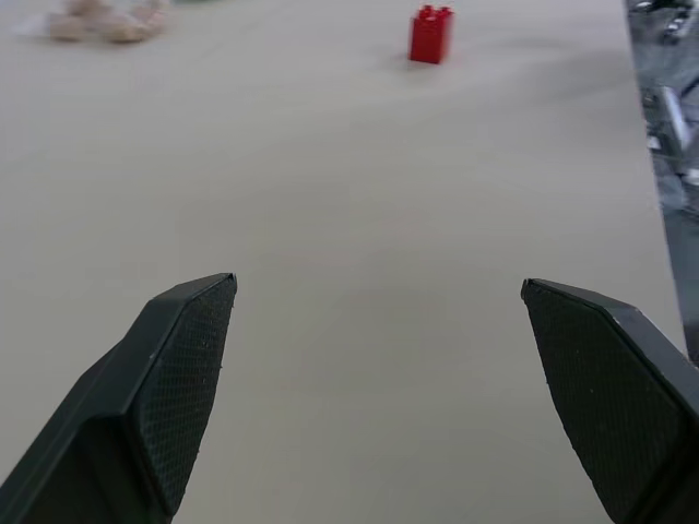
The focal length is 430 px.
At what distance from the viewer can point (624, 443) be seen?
0.218 ft

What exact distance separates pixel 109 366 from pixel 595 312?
0.258 ft

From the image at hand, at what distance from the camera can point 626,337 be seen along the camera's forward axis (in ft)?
0.22

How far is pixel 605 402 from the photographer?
0.07 m

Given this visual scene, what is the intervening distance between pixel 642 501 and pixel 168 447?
7.2cm

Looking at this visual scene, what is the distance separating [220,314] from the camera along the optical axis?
9.0cm

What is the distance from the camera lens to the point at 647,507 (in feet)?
0.20

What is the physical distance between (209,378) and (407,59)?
15.05 inches

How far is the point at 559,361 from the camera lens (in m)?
0.09

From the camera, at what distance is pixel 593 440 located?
7.4 cm

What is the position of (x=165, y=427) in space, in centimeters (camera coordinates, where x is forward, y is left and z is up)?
(6.6, 2.8, -2.5)

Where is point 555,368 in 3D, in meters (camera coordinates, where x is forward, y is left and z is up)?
(0.088, -0.042, -0.022)

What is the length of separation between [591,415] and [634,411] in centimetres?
1.1

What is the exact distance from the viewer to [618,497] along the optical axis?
6.6cm

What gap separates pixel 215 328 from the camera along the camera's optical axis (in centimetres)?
8.8

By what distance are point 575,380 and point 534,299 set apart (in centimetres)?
2.2

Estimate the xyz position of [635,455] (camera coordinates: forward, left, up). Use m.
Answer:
(0.064, -0.043, -0.029)
